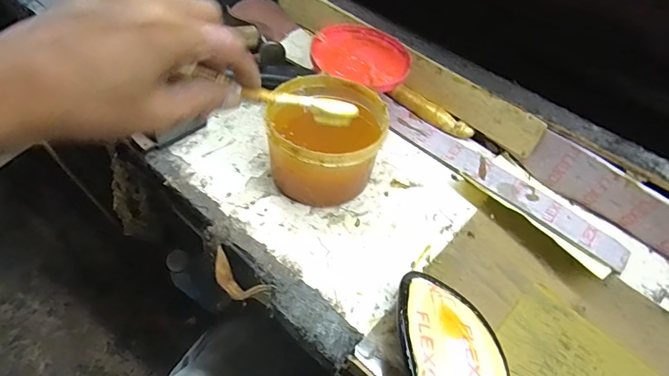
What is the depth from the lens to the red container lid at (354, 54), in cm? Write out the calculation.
Edge pixels: (312, 39), (409, 72)
Physical size across the line of sight: about 12.1 cm
Apparent size = sqrt((409 - 312)^2 + (72 - 39)^2) = 102 px
Focal length: about 410 px
Depth = focal length * physical size / apparent size = 410 * 12.1 / 102 = 48.6 cm
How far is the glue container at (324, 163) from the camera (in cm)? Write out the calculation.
Edge pixels: (326, 75), (326, 207)
Physical size across the line of sight: about 13.9 cm
Apparent size = 207 - 75 = 132 px
Depth = focal length * physical size / apparent size = 410 * 13.9 / 132 = 43.2 cm
